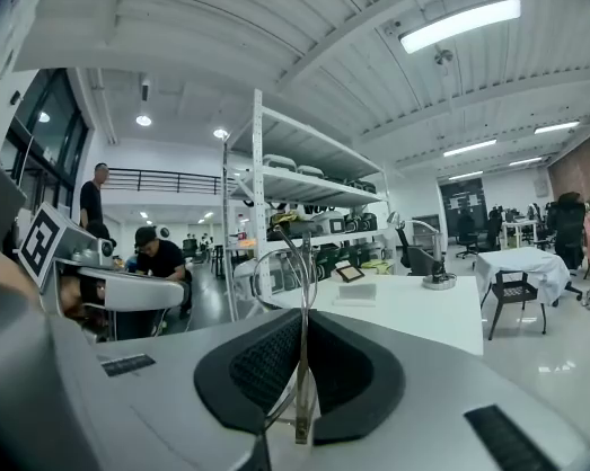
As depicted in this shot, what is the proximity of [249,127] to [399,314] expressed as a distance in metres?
1.368

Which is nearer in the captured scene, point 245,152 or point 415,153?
point 245,152

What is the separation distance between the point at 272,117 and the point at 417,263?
1835 mm

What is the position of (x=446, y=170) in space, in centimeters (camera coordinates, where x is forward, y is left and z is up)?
(353.0, -424.2, 177.4)

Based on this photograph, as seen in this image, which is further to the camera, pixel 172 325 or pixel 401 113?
pixel 401 113

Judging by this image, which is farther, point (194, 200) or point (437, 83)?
point (194, 200)

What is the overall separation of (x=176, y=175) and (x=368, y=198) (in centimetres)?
604.7

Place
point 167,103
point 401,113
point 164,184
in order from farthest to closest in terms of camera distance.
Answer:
point 164,184 → point 167,103 → point 401,113

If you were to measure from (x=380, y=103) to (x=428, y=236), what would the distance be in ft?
12.998

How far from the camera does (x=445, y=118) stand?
6.479 ft

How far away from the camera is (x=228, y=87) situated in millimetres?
1510

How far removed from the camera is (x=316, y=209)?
79.39 inches

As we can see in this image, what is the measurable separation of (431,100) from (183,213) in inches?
272.89

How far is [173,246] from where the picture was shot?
1494 millimetres

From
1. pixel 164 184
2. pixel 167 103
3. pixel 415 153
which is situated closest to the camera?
pixel 167 103

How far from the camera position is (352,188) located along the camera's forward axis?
4.755ft

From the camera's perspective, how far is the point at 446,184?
364.6 cm

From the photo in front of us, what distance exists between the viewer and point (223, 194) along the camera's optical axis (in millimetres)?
1277

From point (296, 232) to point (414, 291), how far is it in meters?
0.731

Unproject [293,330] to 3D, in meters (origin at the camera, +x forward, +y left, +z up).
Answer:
(0.102, 0.001, -0.061)

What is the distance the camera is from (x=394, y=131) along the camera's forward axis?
2352mm

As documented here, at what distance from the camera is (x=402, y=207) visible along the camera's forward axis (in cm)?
455.3

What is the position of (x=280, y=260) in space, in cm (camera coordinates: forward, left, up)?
(118.5, 10.3, -17.8)
